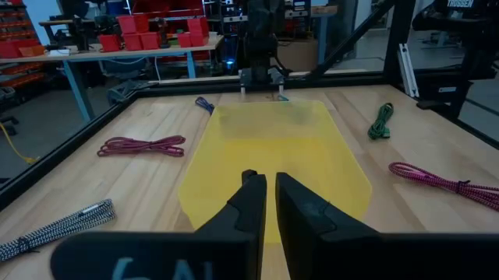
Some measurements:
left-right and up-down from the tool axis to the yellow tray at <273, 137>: 3 centimetres to the right and 10 centimetres down
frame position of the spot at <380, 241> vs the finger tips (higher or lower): lower
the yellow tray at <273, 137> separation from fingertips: 36 centimetres
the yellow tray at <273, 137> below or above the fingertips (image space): above
